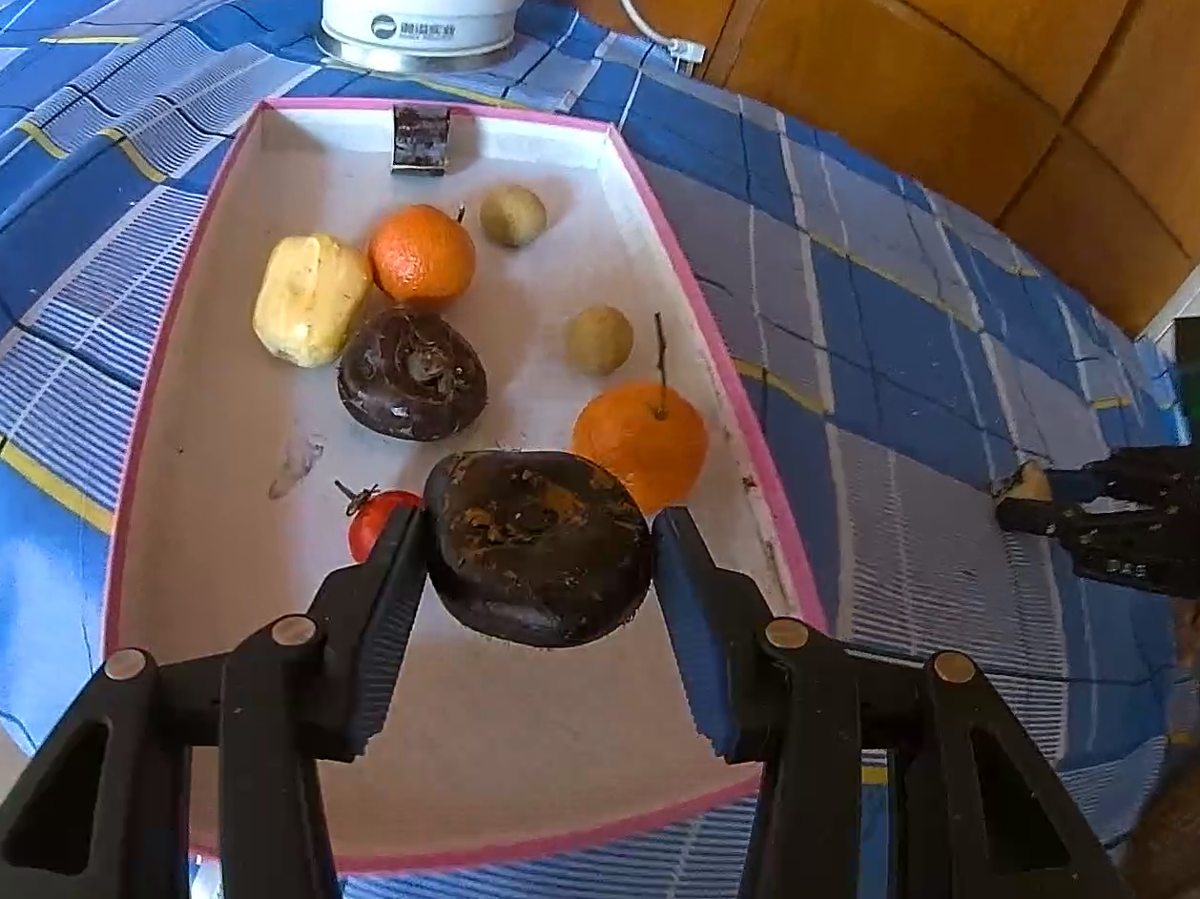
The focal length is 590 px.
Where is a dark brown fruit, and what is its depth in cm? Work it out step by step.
Location: (544, 544)
Opposite edges: (433, 549), (651, 549)
Apparent span = 651 - 433 = 218 px
Real span ≈ 4.2 cm
Distance from the camera = focal length * real span / apparent span = 590 * 4.2 / 218 = 11.4 cm
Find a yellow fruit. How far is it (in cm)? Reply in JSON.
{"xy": [316, 282], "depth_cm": 18.3}
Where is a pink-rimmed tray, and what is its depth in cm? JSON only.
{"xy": [506, 751], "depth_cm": 13.1}
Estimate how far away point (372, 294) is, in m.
0.201
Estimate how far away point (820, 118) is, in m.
0.506
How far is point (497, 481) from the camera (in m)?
0.115
